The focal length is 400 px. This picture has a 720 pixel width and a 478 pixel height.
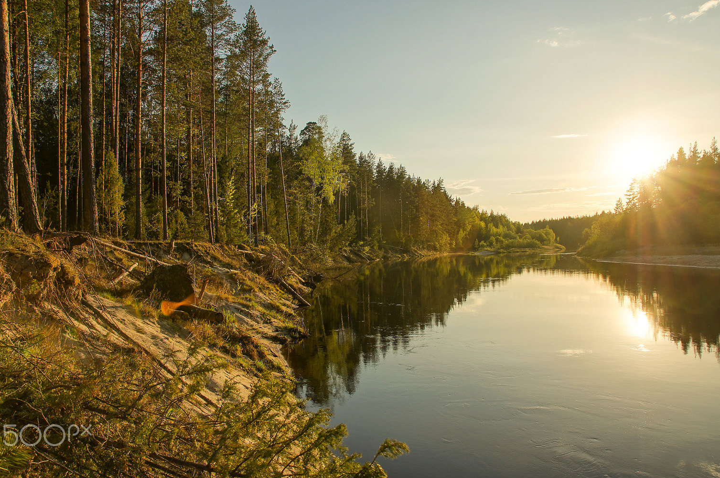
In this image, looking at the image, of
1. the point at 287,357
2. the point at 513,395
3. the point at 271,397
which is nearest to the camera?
the point at 271,397

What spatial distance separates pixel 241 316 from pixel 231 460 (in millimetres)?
10625

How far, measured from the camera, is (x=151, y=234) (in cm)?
2216

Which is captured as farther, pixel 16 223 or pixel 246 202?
pixel 246 202

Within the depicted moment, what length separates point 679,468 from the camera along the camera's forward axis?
257 inches

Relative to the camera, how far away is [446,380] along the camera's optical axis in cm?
1062

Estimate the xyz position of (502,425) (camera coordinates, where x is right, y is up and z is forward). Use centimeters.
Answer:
(288, -379, 808)

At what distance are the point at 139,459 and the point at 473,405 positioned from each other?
7.67 m

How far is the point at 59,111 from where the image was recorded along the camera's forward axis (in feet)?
66.5

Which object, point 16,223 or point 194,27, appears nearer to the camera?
point 16,223

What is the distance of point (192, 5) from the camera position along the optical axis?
24624 millimetres

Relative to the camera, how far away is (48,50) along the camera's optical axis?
20116 mm

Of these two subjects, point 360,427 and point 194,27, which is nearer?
point 360,427

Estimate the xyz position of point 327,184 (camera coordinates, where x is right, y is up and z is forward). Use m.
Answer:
(-3.76, 6.28, 45.89)

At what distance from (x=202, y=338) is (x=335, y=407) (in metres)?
3.67

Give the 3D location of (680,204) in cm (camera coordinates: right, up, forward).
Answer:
(4832, 515, 6088)

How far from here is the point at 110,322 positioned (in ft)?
22.5

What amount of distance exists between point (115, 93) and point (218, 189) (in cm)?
1325

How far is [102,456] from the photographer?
119 inches

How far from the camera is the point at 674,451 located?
6977mm

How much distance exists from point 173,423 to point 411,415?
6.20 metres

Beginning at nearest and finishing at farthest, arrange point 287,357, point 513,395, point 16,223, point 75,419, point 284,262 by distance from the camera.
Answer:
1. point 75,419
2. point 16,223
3. point 513,395
4. point 287,357
5. point 284,262

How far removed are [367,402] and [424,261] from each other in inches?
2268
